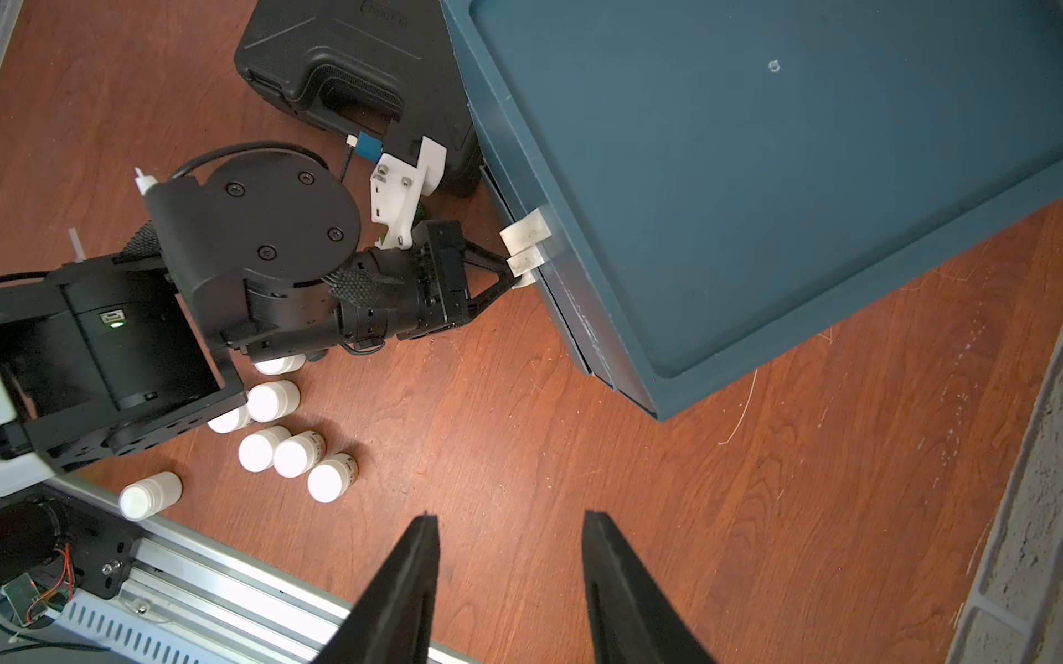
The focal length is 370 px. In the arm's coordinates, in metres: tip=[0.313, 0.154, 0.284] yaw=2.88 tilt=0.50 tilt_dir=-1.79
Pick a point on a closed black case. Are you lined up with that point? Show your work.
Closed black case: at (345, 63)
Spot straight below the gripper: (526, 394)
Offset right in the image: about -0.152 m
Offset up in the image: about 0.267 m
Image right, in the arm's axes = (cos(yaw), sin(yaw)) = (cos(2.88), sin(2.88)) = (-0.966, 0.259)
Image up, in the arm's axes = (-sin(yaw), cos(yaw)) = (-0.259, -0.966)
Move = offset right * image right + offset up * image up = -0.152 * (-0.966, 0.259) + 0.267 * (-0.259, -0.966) = (0.078, -0.297) m
New position = tip + move = (0.313, 0.154) + (0.078, -0.297) = (0.391, -0.143) m
Distance to move = sqrt(0.078^2 + (-0.297)^2) = 0.307 m
Lined up (within 0.02 m)? 0.307 >= 0.02, so no
